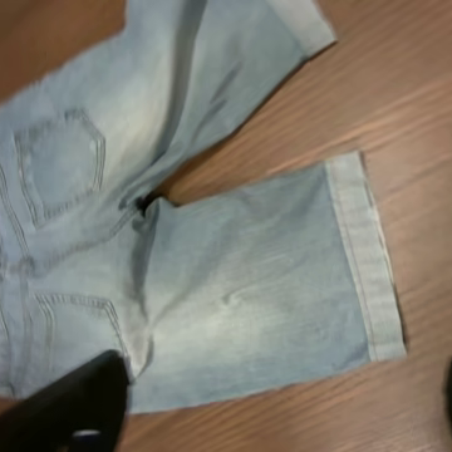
<question>Across, is the stitched hem at pixel column 353, row 200 bigger than 1 inch? Write 1 for yes and 0 for no.</question>
<answer>1</answer>
<question>Please report the distance between the lens and the denim shorts.</question>
<answer>The depth at the denim shorts is 17.2 inches.</answer>
<question>Can u tell how long the stitched hem at pixel column 353, row 200 is</question>
<answer>Based on the photo, the length of the stitched hem at pixel column 353, row 200 is estimated at 7.9 inches.</answer>
<question>Camera-to-stitched hem at pixel column 353, row 200 range?</question>
<answer>The depth at the stitched hem at pixel column 353, row 200 is 15.8 inches.</answer>
